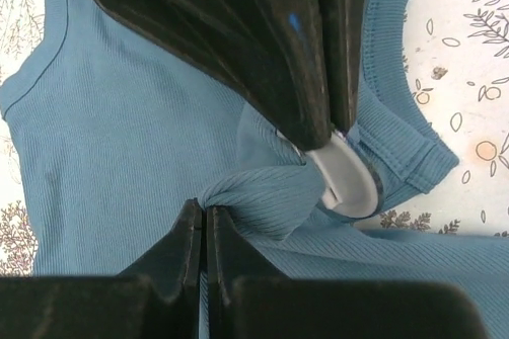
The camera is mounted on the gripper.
Question: Suppose the left side of the image were blacked out. Would the brooch at (346, 177) be hidden?
Answer: no

Question: To slide the brooch at (346, 177) toward the centre of the photo, which side of it should you push on, right or left?
Answer: right

